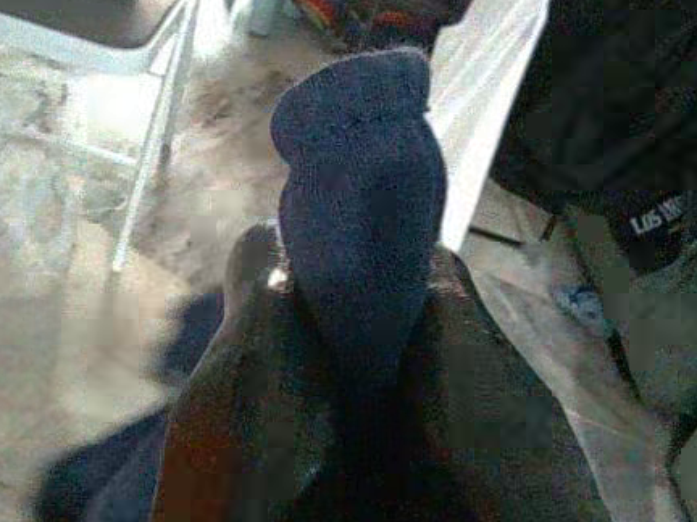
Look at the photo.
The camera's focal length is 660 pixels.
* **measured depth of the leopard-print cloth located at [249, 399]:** not visible
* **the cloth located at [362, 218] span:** 0.03m
